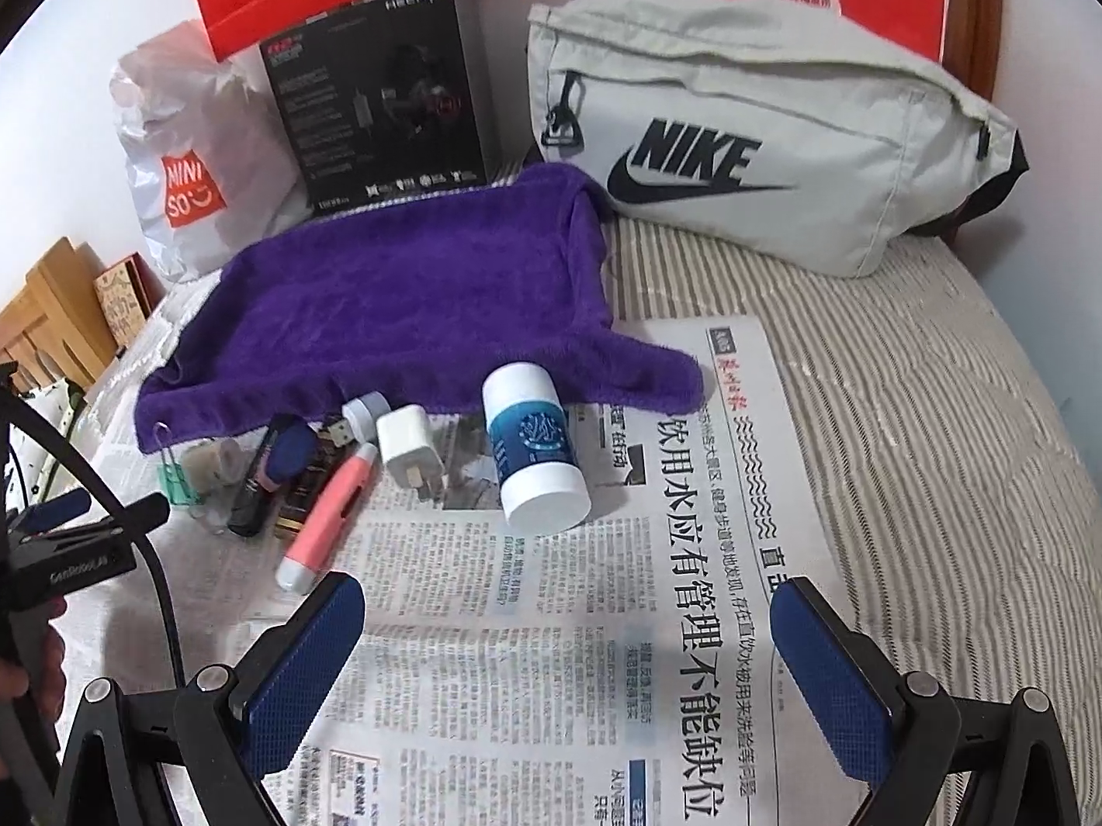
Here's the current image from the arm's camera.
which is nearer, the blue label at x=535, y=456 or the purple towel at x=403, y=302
The blue label.

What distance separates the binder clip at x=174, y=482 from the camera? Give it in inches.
Approx. 9.0 inches.

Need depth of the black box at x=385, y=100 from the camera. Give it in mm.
Approx. 351 millimetres.

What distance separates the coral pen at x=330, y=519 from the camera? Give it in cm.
Approx. 20.8 centimetres.

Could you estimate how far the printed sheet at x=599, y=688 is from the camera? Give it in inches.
Approx. 6.3 inches.

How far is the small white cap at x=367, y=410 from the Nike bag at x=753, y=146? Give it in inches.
Approx. 11.6 inches.

